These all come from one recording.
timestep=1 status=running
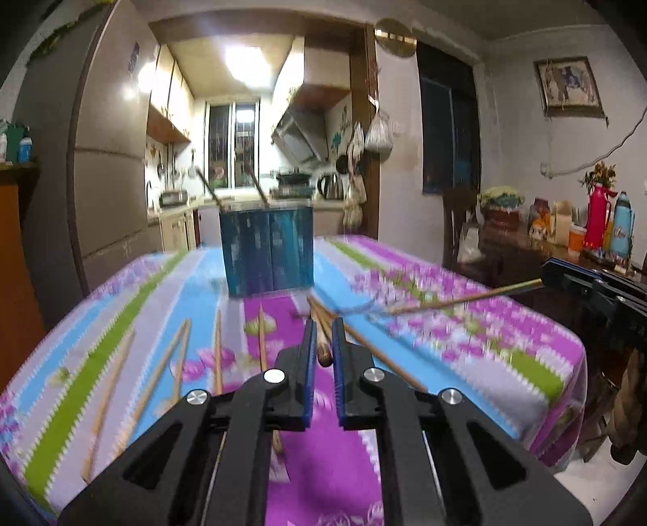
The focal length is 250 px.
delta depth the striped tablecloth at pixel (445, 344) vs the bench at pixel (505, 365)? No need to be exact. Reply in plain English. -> 0.05 meters.
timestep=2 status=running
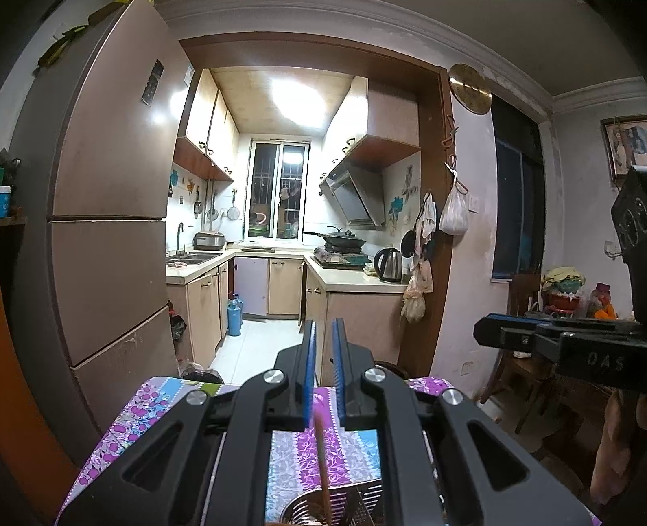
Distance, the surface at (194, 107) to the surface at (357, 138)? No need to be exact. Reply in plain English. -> About 1.14 meters.
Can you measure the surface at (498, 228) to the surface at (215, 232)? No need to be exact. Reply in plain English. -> Estimated: 2.75 meters.
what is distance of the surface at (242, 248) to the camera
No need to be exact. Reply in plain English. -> The surface at (242, 248) sits about 2.88 meters away.
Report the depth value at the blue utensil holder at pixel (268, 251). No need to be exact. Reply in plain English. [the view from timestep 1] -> The blue utensil holder at pixel (268, 251) sits about 0.37 meters away.
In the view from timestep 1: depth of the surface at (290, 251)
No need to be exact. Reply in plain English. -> 0.38 meters.
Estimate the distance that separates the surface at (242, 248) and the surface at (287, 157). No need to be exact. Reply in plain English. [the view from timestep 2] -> ~1.37 meters
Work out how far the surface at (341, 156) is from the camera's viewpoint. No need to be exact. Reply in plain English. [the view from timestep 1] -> It's about 1.47 meters away.
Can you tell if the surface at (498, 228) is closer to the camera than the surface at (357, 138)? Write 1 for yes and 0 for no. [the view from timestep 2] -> 1
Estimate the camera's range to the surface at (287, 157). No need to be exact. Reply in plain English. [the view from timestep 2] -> The depth is 3.14 meters.
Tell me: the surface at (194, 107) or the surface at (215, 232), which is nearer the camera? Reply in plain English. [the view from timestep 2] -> It looks like the surface at (194, 107) is nearer.
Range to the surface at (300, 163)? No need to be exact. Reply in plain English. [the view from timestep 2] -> It's roughly 3.19 meters from the lens.
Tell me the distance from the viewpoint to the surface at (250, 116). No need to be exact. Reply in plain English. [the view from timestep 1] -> Somewhere near 3.04 meters.
